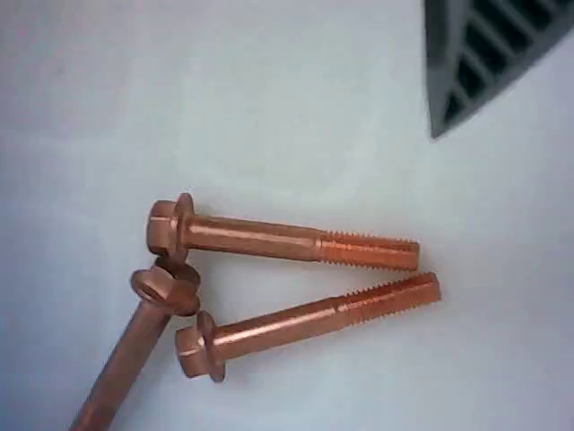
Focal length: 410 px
depth of the spot at column 76, row 297: 22.7 centimeters.
lens-to-spot at column 74, row 287 distance: 22.8 centimeters.
range the spot at column 336, row 72 to the spot at column 74, row 287: 19.5 centimeters.
the spot at column 293, row 186 camera depth: 24.1 centimeters.
sensor-to-spot at column 266, row 211 distance: 23.9 centimeters.
viewer distance to the spot at column 239, row 365: 23.2 centimeters.
range to the spot at column 336, row 72: 24.5 centimeters.
the spot at column 293, row 186 to the spot at column 266, row 211 dist: 2.2 centimeters.
